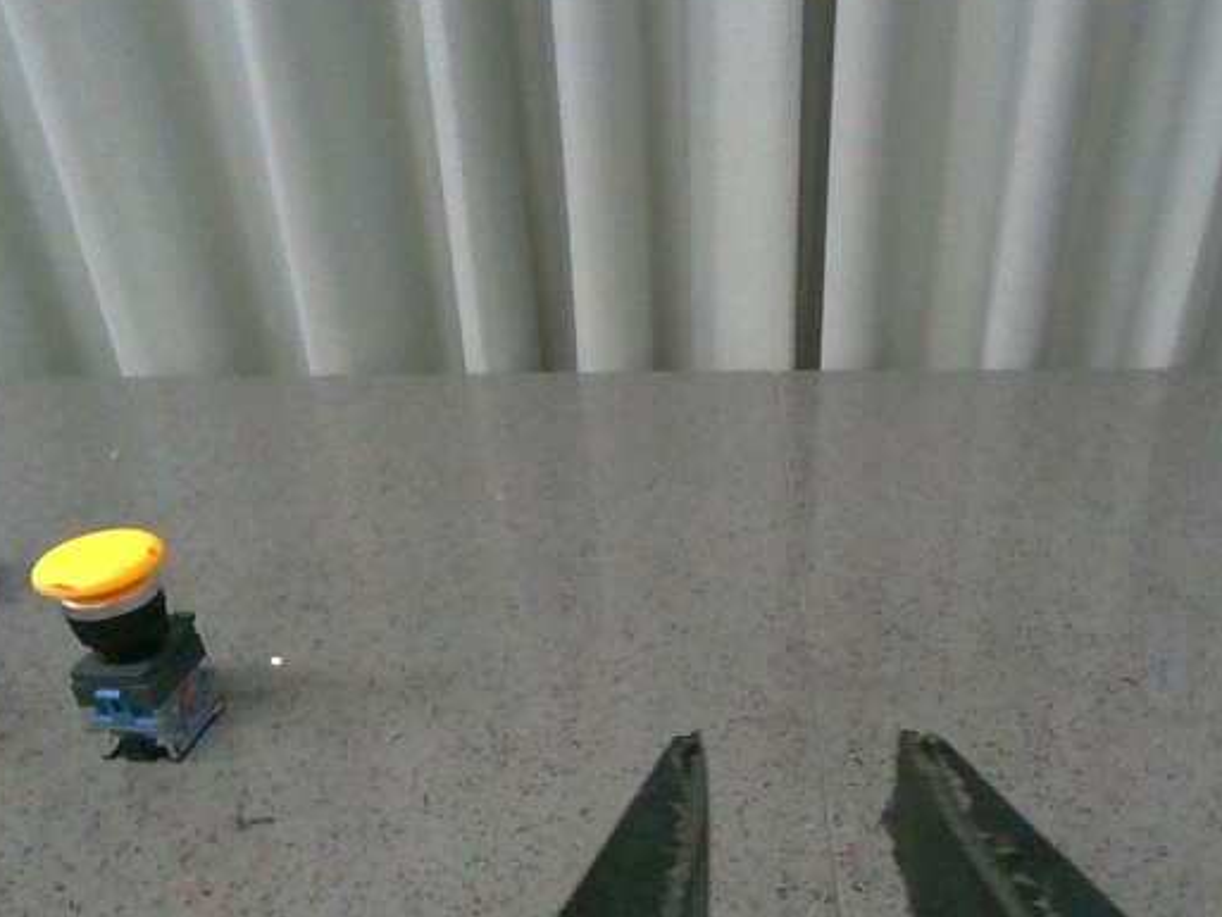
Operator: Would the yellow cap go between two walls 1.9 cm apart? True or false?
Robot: false
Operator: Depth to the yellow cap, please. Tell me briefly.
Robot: In camera coordinates, the yellow cap has a depth of 30.3 cm.
